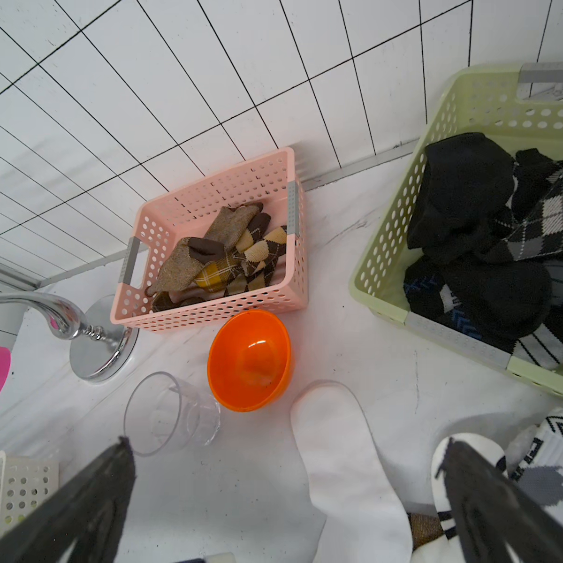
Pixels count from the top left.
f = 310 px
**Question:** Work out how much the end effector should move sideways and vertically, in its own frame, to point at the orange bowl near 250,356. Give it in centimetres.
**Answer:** Shift 4.9 centimeters to the left and 17.4 centimeters down.

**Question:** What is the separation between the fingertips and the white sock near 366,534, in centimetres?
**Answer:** Around 27.9 centimeters, I'd say.

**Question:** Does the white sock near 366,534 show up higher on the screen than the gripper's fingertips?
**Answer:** No.

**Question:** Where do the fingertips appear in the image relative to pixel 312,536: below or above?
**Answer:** In the image, the fingertips are above pixel 312,536.

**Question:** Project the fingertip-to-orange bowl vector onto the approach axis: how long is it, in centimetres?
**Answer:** Around 25.9 centimeters to go.

